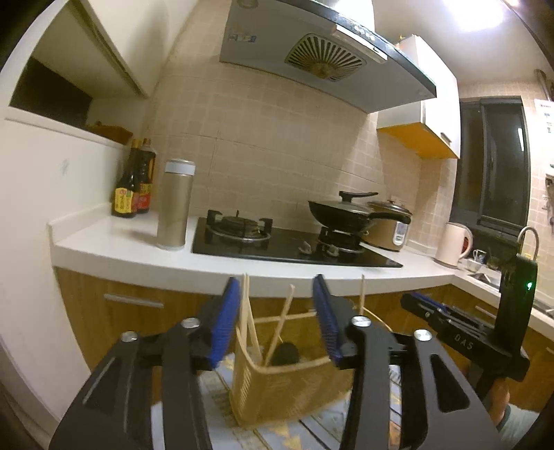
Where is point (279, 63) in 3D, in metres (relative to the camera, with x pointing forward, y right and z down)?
(0.794, 0.016, -0.798)

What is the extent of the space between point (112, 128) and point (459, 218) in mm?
2190

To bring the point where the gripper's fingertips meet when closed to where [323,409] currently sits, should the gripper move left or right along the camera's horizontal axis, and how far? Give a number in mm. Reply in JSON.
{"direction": "right", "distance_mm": 69}

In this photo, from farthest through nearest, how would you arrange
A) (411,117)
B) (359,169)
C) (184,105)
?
(359,169) > (411,117) > (184,105)

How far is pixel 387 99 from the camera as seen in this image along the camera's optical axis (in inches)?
32.80

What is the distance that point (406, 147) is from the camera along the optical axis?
1.229 meters

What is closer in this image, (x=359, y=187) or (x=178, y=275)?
(x=178, y=275)

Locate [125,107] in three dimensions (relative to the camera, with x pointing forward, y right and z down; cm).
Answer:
(66.4, -69.1, -56.1)

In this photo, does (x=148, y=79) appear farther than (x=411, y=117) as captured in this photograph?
No

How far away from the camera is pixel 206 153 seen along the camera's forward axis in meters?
0.872

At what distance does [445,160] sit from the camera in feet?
3.730

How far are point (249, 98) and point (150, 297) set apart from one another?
3.030 ft

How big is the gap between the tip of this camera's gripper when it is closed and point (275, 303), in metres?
0.356

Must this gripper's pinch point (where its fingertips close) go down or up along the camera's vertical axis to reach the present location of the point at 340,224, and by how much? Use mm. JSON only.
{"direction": "up", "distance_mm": 55}

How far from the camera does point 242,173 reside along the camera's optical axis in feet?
3.104

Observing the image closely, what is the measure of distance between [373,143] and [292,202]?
0.650 meters

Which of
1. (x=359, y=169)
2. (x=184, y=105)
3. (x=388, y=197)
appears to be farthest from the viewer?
(x=388, y=197)

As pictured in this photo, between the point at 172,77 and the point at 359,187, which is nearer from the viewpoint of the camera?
the point at 172,77

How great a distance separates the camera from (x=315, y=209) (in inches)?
32.90

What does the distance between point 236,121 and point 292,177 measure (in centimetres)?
38.4

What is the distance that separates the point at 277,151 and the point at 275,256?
610 millimetres

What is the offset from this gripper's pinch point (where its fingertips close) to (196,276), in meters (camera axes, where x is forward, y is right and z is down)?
(0.252, -0.155, 0.054)

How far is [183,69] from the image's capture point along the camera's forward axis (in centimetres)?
72.4

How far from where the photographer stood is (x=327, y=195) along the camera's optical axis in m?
1.107

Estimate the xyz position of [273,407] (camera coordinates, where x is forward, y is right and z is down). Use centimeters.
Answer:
(18.0, -0.3, 20.3)

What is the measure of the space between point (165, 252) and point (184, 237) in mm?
64

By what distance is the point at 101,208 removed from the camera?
508 millimetres
